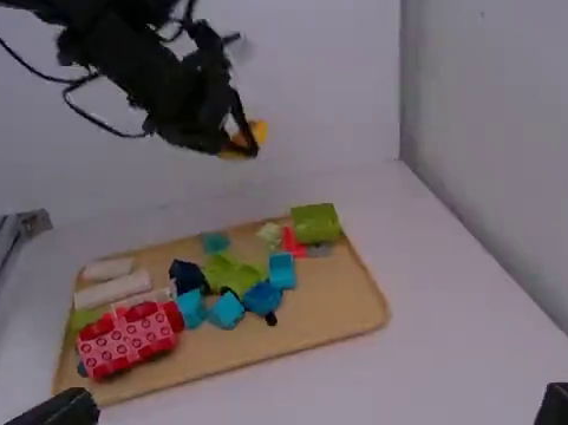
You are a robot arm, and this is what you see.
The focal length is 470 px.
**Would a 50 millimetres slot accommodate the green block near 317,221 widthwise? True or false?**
false

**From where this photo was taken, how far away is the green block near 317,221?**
648 millimetres

